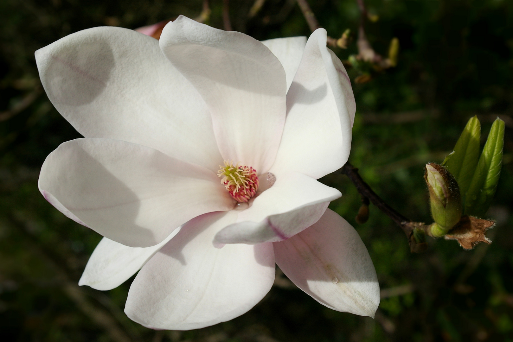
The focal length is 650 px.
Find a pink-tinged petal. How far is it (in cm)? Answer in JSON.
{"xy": [129, 188], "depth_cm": 25.0}
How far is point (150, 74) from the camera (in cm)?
26.1
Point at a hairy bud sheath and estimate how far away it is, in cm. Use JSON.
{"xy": [443, 199], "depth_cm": 22.1}
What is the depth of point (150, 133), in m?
0.264
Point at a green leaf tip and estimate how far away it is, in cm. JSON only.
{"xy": [486, 173], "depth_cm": 23.8}
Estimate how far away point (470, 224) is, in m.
0.230
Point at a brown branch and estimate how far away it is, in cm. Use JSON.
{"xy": [385, 207], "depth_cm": 24.8}
